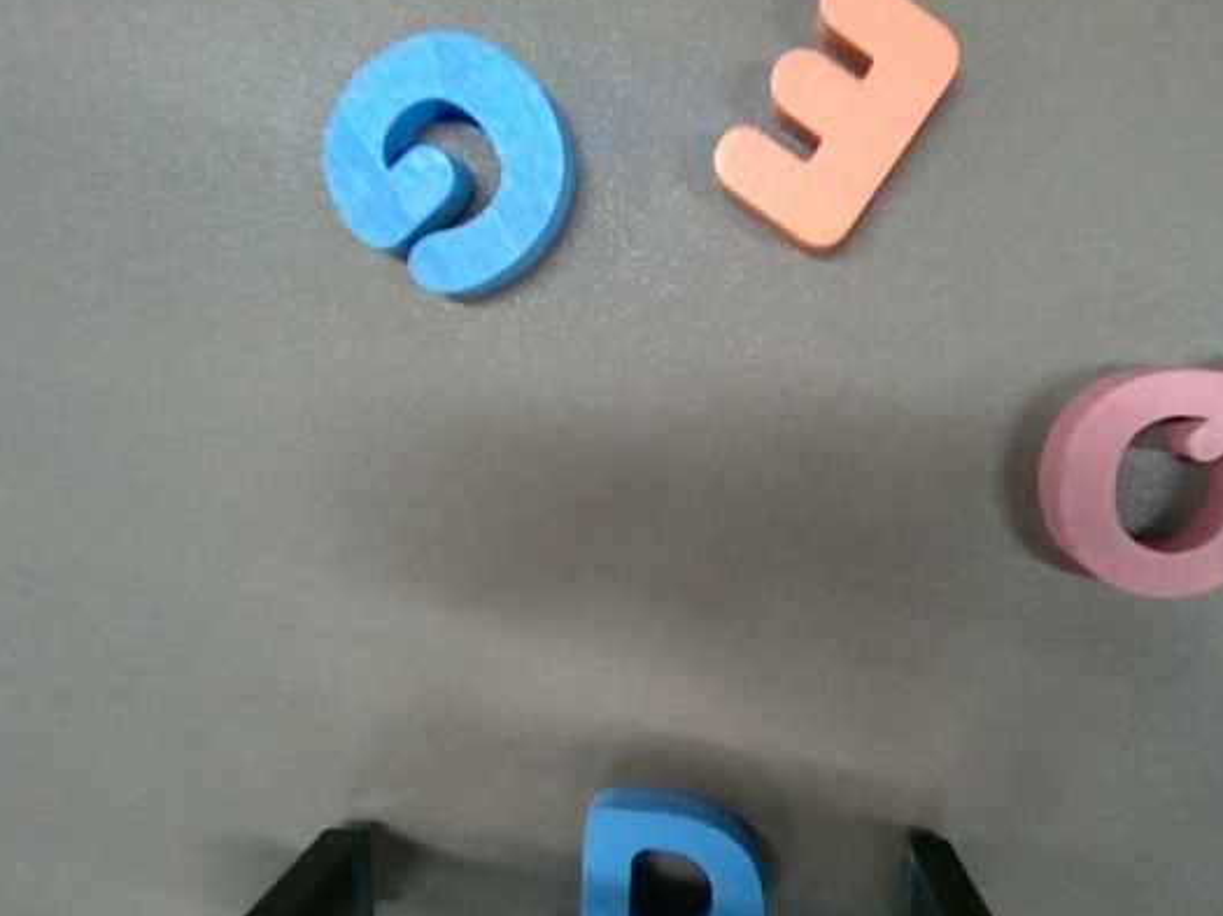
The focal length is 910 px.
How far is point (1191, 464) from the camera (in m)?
0.13
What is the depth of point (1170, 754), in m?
0.14
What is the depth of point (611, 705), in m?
0.14
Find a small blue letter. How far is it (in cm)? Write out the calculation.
Location: (399, 194)
Edge pixels: (350, 84), (553, 237)
Size in the image = sqrt((553 - 350)^2 + (237 - 84)^2) = 254 px
Actual size ≈ 3.3 cm
Depth = focal length * actual size / size in the image = 910 * 3.3 / 254 = 11.8 cm
